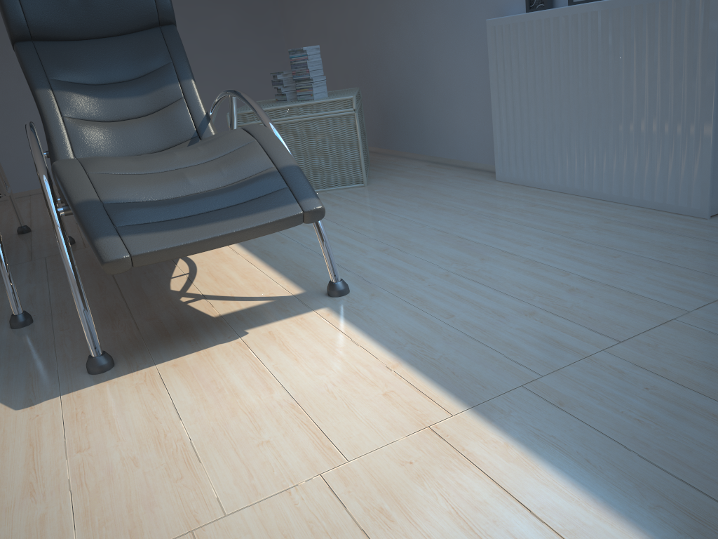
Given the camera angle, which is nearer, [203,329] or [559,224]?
[203,329]

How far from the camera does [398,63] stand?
4057 mm

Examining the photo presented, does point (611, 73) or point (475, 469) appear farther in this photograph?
point (611, 73)

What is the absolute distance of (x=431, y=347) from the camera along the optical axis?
162 centimetres

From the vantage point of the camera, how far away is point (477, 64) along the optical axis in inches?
132

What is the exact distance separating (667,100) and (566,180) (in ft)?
2.04

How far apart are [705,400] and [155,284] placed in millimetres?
1913

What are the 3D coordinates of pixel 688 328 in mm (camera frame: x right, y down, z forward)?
(813, 146, 1533)

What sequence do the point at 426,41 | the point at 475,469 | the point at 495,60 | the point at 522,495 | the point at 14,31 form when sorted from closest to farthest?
the point at 522,495, the point at 475,469, the point at 14,31, the point at 495,60, the point at 426,41

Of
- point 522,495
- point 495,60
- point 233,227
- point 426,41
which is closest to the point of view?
point 522,495

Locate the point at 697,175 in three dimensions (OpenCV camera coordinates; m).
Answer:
(1.23, -0.34, 2.26)

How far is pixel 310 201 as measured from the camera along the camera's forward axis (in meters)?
1.80

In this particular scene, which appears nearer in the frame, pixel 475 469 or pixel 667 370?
pixel 475 469

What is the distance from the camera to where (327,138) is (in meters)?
3.53

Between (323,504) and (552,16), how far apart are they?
2321 millimetres

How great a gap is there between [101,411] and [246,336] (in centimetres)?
46

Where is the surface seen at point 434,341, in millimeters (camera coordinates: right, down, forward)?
(201, 191, 1655)

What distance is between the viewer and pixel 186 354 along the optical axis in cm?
179

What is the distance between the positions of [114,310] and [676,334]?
179 cm

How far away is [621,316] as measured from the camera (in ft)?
5.38

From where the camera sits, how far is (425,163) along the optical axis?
4.00 metres

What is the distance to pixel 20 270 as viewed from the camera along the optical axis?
290 centimetres

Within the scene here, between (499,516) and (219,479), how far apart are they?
54 centimetres
